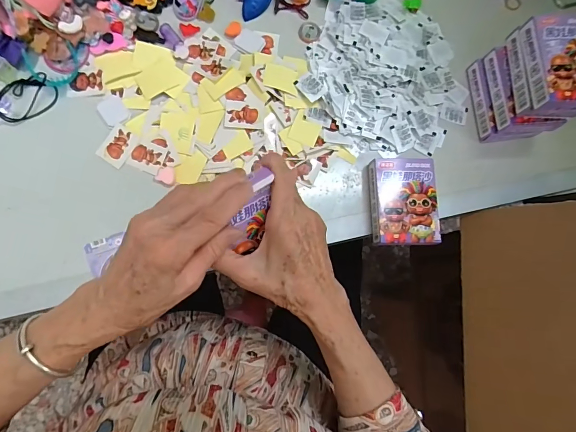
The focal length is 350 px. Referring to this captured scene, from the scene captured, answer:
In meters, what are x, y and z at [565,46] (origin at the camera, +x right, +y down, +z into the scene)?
(0.261, -0.159, 0.344)

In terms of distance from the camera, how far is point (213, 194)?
265 mm

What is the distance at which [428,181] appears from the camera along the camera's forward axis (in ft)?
1.241

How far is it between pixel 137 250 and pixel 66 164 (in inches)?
7.24

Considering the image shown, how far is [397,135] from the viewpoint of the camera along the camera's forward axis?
15.71 inches

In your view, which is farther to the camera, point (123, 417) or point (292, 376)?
point (292, 376)

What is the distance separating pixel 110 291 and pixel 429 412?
26.40 inches

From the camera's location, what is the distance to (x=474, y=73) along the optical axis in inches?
16.56

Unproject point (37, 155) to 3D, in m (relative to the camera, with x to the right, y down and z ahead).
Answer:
(-0.253, -0.061, 0.353)

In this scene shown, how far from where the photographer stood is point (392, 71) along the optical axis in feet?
1.319

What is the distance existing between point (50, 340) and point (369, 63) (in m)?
0.396

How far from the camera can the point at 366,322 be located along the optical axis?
3.310 feet

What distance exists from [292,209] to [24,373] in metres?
0.225

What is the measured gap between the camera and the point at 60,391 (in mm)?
498

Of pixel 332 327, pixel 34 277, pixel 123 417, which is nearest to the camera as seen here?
pixel 123 417

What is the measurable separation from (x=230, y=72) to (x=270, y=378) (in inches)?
12.84

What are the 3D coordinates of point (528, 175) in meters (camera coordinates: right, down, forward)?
(0.282, -0.047, 0.423)

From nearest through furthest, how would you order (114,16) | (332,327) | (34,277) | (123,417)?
1. (123,417)
2. (332,327)
3. (34,277)
4. (114,16)

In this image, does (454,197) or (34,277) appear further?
(454,197)

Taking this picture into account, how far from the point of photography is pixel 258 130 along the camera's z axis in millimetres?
371

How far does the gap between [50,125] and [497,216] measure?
49.0 cm

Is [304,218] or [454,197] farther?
[454,197]

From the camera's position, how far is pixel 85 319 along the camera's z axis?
9.73 inches
